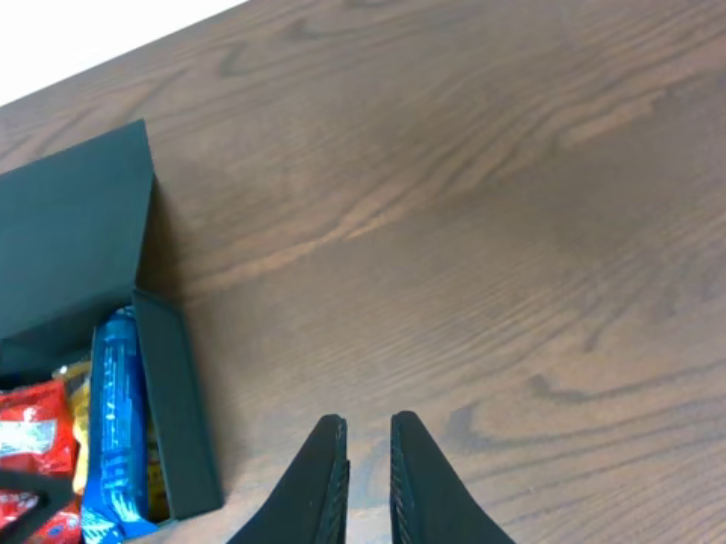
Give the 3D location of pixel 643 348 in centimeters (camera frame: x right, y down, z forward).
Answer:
(22.8, 6.2, 39.8)

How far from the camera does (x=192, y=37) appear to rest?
1.916 feet

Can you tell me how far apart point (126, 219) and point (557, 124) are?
42.8 cm

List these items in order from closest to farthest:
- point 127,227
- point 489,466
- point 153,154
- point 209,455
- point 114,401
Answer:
point 114,401 < point 489,466 < point 209,455 < point 127,227 < point 153,154

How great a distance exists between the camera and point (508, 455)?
1.267ft

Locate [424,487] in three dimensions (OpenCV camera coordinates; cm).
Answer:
(0.8, 2.9, 6.5)

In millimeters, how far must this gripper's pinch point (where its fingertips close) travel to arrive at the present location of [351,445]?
330

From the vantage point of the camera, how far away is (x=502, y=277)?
0.434 m

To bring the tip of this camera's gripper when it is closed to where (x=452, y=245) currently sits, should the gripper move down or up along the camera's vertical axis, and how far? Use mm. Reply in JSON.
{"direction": "up", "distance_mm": 59}

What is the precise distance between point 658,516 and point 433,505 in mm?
393

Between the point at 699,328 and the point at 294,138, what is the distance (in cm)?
41.0

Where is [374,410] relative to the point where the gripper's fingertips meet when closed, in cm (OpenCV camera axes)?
(1.0, 8.2, 31.7)

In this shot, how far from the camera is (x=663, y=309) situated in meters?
0.405

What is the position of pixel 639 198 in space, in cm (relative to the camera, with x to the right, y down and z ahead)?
(24.8, -6.6, 43.9)

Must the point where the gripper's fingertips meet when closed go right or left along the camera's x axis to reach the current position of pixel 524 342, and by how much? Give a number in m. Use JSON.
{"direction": "right", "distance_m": 0.136}

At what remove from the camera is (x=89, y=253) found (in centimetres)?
44.7

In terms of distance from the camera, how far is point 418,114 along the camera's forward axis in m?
0.502

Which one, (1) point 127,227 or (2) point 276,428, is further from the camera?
(1) point 127,227

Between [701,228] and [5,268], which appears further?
[5,268]

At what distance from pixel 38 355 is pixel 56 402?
5.9 cm

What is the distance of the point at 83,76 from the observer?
0.590 metres

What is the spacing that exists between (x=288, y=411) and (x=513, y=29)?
1.480 ft

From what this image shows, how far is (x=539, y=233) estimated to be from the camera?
0.442 meters

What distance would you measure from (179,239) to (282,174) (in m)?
0.123

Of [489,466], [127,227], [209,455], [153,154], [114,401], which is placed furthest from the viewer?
[153,154]

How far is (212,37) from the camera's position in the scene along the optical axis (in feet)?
1.901

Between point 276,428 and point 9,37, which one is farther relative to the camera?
point 9,37
